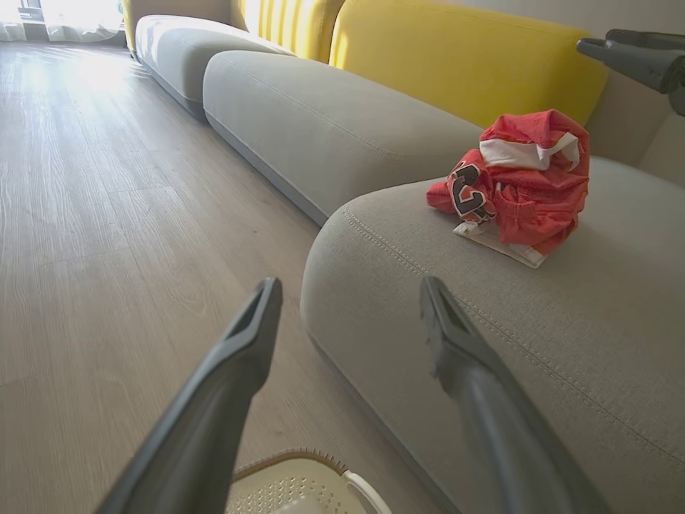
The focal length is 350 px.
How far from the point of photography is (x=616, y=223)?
0.55 metres

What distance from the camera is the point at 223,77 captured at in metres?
1.33

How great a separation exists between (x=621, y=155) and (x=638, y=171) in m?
0.17

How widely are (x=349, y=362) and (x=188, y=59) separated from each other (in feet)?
5.28

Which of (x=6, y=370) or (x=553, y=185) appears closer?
(x=553, y=185)

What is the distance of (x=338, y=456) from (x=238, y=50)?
153.7 cm

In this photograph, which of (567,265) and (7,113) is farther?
(7,113)

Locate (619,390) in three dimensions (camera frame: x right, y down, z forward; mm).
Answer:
(258, 125, 307)

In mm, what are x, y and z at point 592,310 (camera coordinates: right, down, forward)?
(273, 59, 364)

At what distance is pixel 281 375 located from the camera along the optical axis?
2.168 ft

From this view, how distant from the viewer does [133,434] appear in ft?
1.77

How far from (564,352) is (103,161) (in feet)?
4.78

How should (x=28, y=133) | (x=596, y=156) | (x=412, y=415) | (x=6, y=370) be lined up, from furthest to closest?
(x=28, y=133), (x=596, y=156), (x=6, y=370), (x=412, y=415)

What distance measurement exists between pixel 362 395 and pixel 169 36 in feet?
6.58

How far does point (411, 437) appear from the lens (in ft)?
1.50

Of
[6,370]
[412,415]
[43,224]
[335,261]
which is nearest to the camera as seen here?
[412,415]

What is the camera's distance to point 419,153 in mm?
794

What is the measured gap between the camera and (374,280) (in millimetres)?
458

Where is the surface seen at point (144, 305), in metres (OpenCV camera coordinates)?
(-0.414, 0.102, 0.746)

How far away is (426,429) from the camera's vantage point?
43.1 centimetres

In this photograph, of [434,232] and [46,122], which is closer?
[434,232]

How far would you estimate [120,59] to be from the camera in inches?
100.64

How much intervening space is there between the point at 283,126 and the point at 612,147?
1.09m
